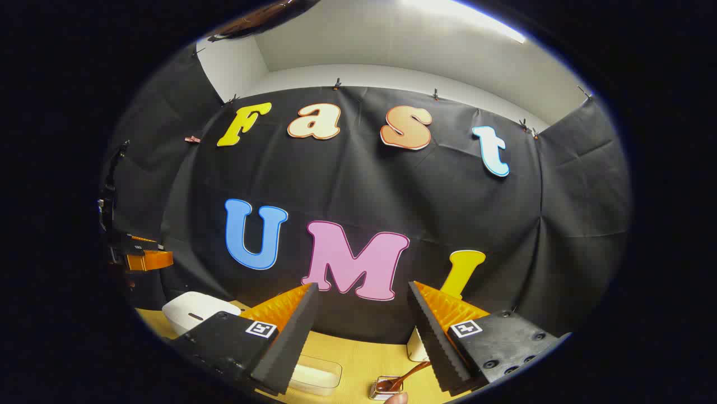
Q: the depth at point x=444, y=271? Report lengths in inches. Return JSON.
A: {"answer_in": 22.7}
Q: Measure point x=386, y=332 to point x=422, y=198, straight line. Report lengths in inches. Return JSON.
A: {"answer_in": 25.9}
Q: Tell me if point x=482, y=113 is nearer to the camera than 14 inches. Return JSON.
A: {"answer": false}
